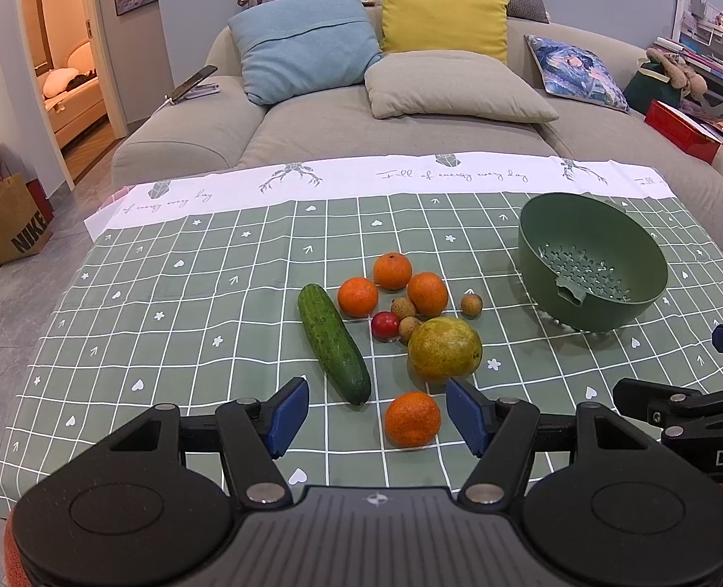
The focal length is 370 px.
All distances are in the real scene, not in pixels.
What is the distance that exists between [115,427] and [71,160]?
3143mm

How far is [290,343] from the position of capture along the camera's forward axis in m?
0.382

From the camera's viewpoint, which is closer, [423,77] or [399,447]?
[399,447]

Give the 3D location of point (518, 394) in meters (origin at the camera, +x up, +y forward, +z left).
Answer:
(-0.097, 0.325, -0.150)

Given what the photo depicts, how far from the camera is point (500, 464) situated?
68mm

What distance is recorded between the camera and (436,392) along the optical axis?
0.334m

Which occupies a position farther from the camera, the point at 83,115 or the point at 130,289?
the point at 83,115

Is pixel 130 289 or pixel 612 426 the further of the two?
pixel 130 289

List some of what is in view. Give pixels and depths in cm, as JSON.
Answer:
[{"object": "fruit", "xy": [443, 349], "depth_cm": 30.2}]

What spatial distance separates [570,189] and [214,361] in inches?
25.13

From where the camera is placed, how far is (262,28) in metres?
0.948

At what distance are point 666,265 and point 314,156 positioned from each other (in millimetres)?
633

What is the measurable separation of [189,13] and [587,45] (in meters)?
1.624

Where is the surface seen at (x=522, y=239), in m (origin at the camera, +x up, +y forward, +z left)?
(0.057, 0.362, -0.168)

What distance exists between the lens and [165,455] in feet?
0.223

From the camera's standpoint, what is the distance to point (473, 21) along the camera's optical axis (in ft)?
3.117

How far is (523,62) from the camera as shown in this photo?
108.2 centimetres

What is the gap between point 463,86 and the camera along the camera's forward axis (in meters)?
0.762
